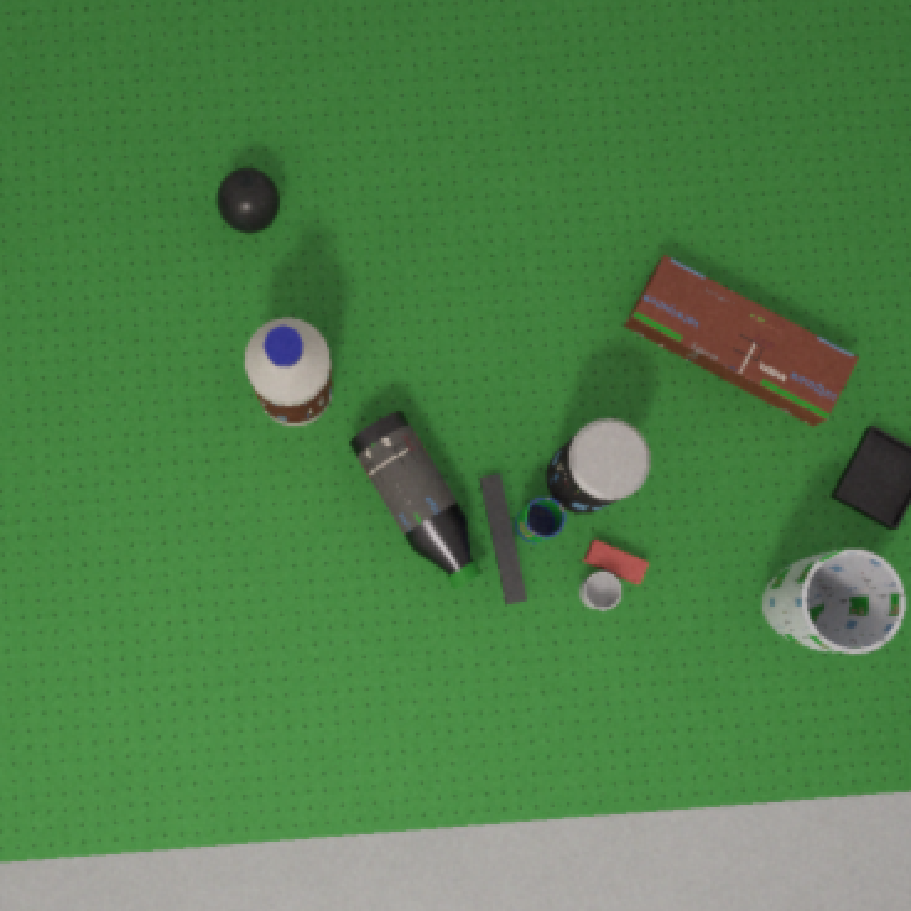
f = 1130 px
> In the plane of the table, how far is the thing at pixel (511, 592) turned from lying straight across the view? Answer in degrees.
78
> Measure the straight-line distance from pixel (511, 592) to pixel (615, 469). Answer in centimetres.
16.3
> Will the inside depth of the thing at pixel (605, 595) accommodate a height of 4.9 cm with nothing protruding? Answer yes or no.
No.
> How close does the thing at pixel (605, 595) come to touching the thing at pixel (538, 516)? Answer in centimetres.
4.8
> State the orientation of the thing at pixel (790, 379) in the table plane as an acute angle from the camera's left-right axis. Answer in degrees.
28
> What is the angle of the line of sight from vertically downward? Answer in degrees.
10
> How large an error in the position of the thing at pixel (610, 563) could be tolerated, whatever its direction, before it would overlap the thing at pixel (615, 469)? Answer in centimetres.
2.4
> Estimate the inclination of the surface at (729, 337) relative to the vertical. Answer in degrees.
90
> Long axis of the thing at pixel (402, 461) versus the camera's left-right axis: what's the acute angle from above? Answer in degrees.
59
